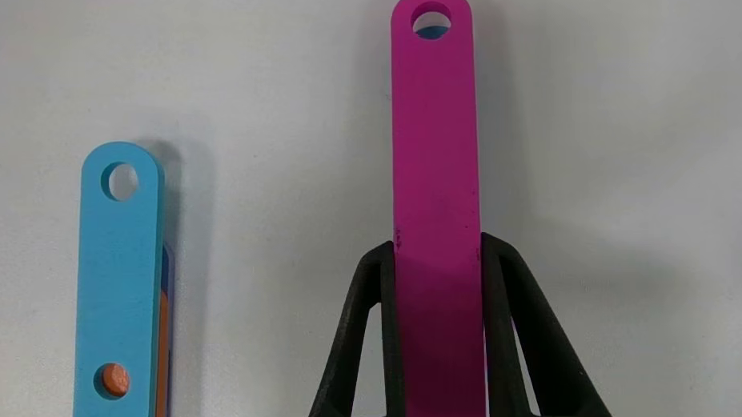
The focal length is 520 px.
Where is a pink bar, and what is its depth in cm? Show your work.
Location: (435, 145)
Edges: (393, 249), (480, 246)
Apparent size = √((480 − 393)² + (249 − 246)²) = 87 px
Actual size ≈ 2.0 cm
Distance = focal length × actual size ÷ apparent size = 520 × 2.0 ÷ 87 = 12.0 cm
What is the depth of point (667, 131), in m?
0.13
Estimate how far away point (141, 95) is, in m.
0.14
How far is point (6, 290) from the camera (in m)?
0.14
